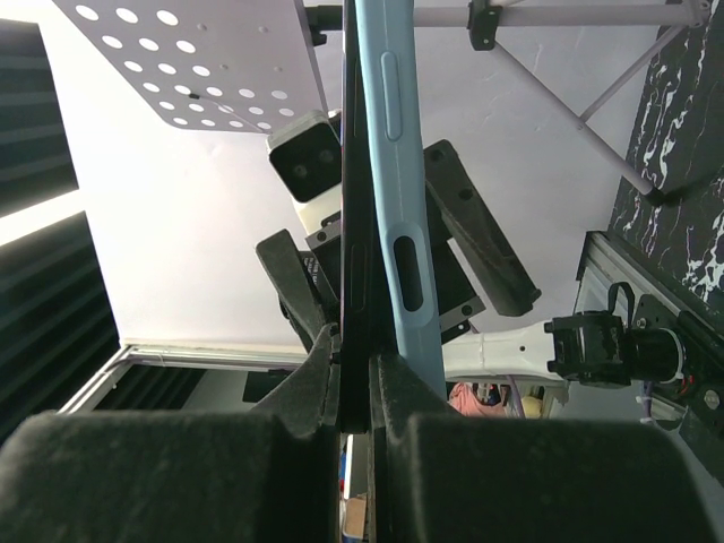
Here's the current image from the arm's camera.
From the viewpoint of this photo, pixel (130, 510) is 30 millimetres away.
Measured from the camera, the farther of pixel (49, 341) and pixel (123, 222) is pixel (49, 341).
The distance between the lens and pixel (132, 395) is 3321 millimetres.
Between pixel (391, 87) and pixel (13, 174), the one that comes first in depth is pixel (391, 87).
